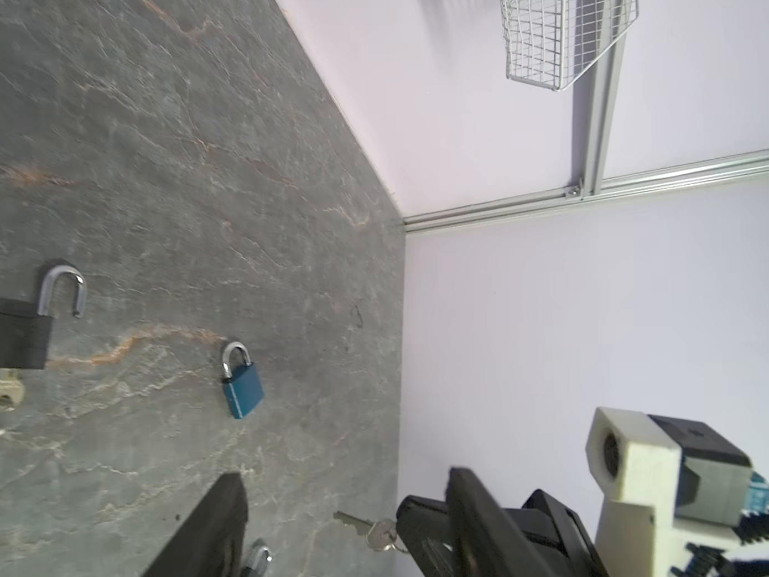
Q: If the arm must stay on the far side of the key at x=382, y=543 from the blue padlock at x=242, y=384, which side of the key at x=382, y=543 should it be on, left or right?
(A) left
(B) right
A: B
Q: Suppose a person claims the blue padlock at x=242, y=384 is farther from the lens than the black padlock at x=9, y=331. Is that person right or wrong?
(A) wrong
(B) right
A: B
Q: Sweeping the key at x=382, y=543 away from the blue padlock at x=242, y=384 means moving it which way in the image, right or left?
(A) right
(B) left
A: A
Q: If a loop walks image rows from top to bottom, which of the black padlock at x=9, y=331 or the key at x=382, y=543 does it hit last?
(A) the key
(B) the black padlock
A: A
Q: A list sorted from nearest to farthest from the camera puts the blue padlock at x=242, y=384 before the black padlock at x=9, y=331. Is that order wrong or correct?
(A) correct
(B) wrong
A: B
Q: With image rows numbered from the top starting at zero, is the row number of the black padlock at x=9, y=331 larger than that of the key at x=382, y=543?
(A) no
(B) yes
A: A
